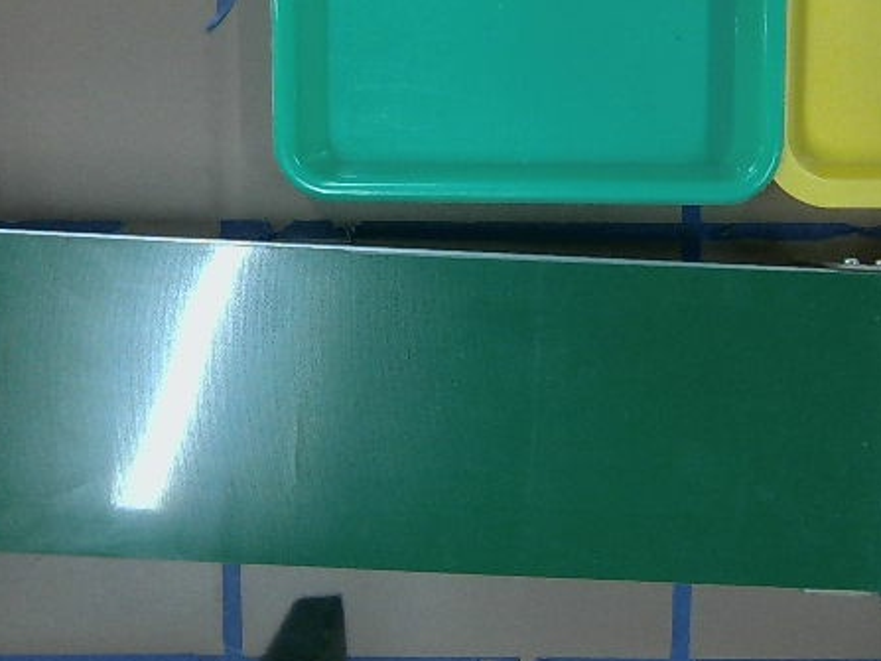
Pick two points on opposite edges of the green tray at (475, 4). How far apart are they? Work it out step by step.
True span: about 24.8 cm
Edges: (274, 4), (785, 4)
Span in pixels = 785 - 274 = 511 px
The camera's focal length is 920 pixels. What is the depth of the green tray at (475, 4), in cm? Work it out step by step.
Distance from the camera = focal length * true span / span in pixels = 920 * 24.8 / 511 = 44.6 cm
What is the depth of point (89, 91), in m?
0.477
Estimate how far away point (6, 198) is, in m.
0.481
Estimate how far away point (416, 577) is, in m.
0.497
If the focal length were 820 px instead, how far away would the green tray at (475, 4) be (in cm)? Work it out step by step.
Distance from the camera = focal length * true span / span in pixels = 820 * 24.8 / 511 = 39.8 cm
